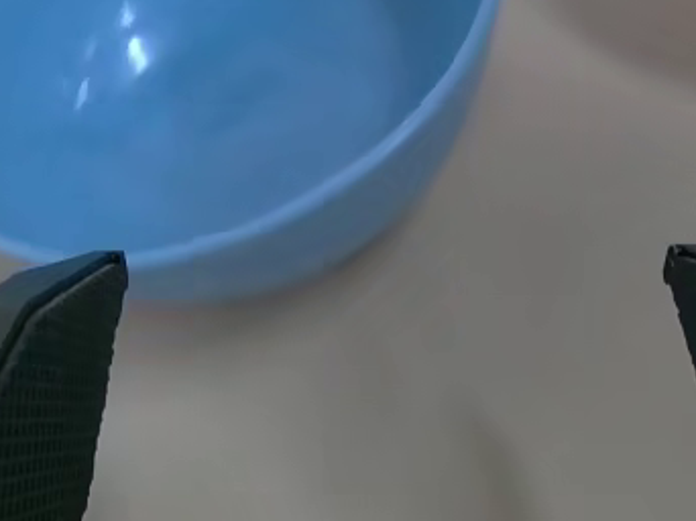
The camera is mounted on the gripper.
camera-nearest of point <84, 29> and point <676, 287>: Point <676, 287>.
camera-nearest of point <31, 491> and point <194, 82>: Point <31, 491>.
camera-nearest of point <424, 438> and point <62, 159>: Point <424, 438>.
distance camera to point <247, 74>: 230 millimeters.
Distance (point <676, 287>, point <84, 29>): 190 millimeters.
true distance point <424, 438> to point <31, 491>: 113 millimeters.
